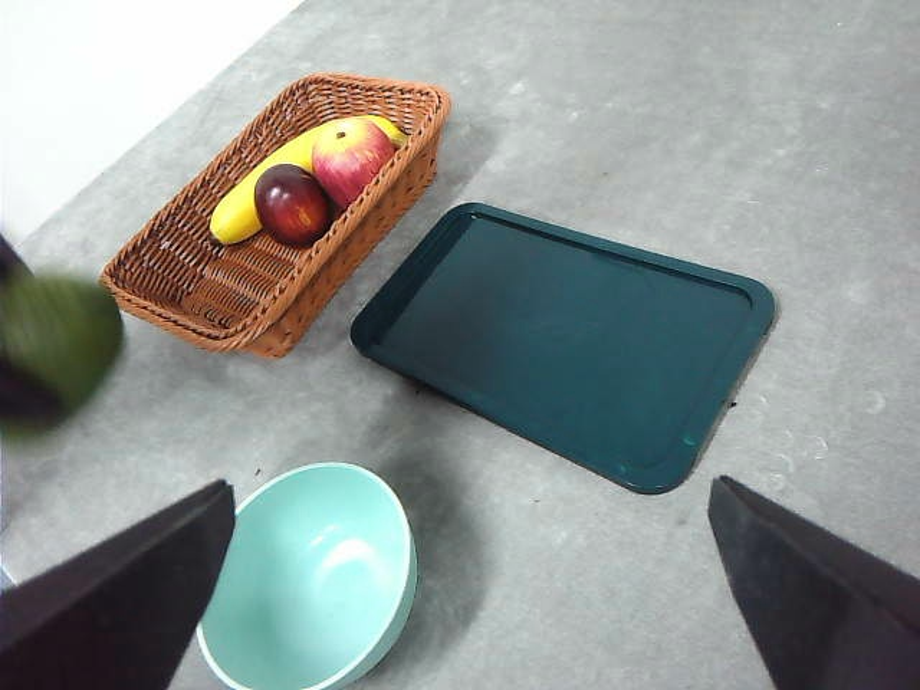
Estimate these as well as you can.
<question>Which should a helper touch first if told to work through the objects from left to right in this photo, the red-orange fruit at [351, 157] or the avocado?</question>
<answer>the avocado</answer>
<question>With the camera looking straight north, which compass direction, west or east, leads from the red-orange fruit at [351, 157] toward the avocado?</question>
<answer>west</answer>
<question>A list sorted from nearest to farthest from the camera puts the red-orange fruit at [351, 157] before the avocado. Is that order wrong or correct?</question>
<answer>wrong</answer>
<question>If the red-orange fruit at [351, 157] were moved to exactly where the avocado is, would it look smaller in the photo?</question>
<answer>no</answer>
